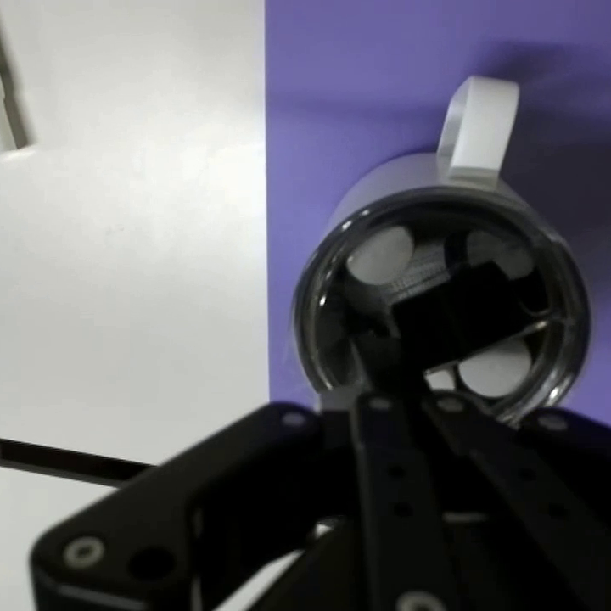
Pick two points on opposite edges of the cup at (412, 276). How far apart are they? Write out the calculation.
Actual size ≈ 7.5 cm
Edge pixels: (293, 316), (553, 229)
Size in the image = √((553 - 293)² + (316 - 229)²) = 274 px
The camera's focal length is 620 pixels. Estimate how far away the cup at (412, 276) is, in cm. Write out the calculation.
Depth = focal length × actual size / size in the image = 620 × 7.5 / 274 = 17.0 cm
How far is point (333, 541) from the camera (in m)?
0.092
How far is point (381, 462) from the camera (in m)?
0.101
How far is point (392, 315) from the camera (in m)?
0.187
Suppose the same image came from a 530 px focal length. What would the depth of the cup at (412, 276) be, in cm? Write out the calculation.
Depth = focal length × actual size / size in the image = 530 × 7.5 / 274 = 14.5 cm
